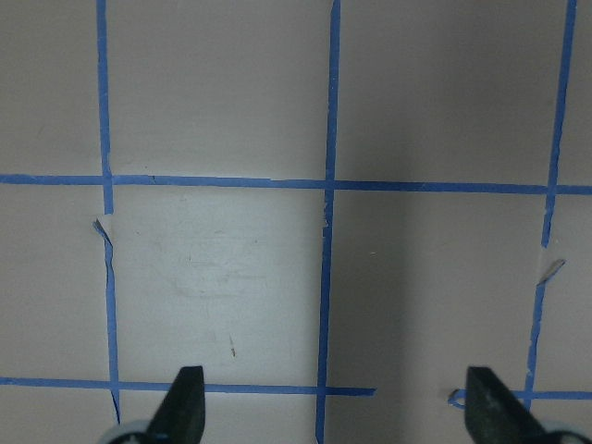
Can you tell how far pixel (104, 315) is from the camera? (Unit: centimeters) 48.9 centimetres
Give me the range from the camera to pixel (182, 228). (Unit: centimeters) 47.4 centimetres
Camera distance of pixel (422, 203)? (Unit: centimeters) 46.9 centimetres
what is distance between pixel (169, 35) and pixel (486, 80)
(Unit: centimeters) 33.4 centimetres
